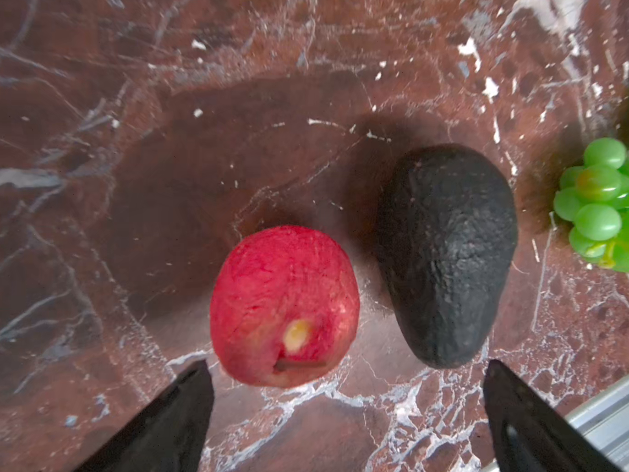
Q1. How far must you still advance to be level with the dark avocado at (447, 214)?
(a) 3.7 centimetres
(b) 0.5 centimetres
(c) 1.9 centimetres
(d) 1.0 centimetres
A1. a

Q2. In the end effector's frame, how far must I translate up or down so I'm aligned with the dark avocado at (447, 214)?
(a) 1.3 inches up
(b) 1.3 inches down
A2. a

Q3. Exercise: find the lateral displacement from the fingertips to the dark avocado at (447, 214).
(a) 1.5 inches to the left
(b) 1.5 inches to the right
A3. b

